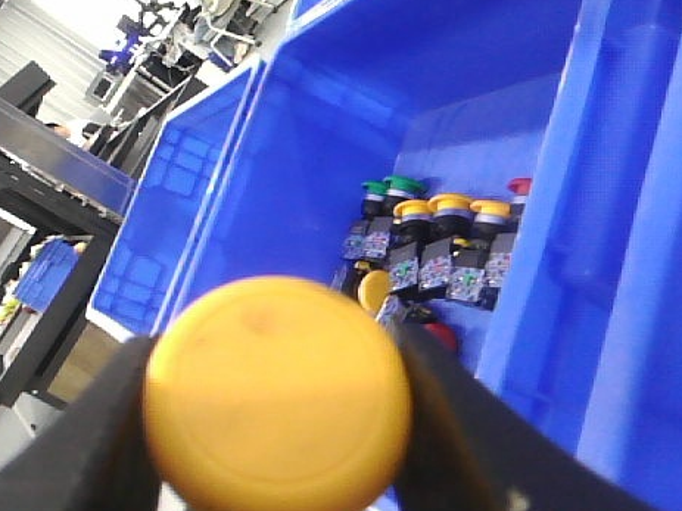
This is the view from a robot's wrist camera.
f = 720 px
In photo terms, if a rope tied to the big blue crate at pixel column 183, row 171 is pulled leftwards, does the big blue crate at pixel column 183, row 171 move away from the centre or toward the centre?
Away from the centre.
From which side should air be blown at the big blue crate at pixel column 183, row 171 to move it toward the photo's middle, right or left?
Left.
